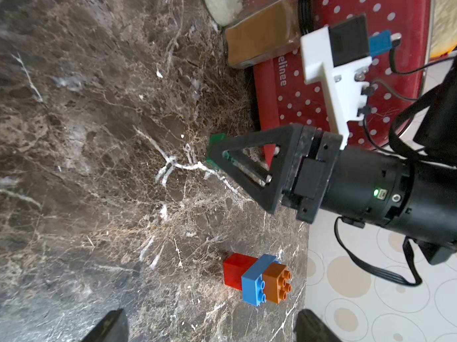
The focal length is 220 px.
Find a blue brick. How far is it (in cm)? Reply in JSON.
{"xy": [252, 282], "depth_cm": 25.7}
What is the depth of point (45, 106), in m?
0.14
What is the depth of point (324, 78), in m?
0.18
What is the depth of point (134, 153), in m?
0.19
